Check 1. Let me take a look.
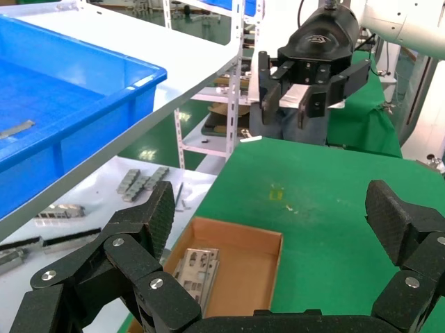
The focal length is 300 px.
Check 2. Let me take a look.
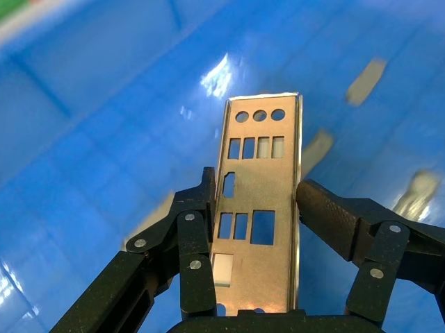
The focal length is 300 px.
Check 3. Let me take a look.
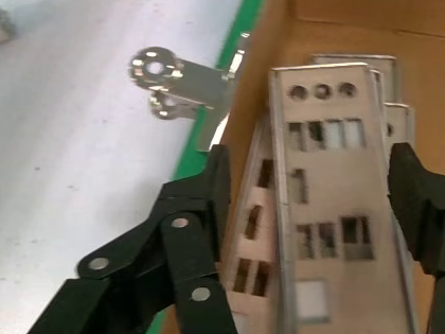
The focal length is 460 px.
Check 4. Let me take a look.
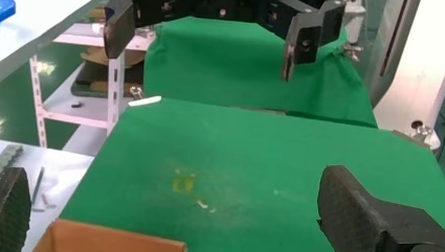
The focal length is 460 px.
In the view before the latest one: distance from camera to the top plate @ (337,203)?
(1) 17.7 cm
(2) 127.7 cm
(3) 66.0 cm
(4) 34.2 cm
1
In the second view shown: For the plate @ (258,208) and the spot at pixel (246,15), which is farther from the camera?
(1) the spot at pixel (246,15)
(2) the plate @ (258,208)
1
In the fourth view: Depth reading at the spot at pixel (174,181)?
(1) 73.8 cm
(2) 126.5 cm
1
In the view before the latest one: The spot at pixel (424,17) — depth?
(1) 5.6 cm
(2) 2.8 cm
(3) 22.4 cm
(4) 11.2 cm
3
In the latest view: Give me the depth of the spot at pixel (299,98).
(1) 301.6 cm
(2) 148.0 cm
2
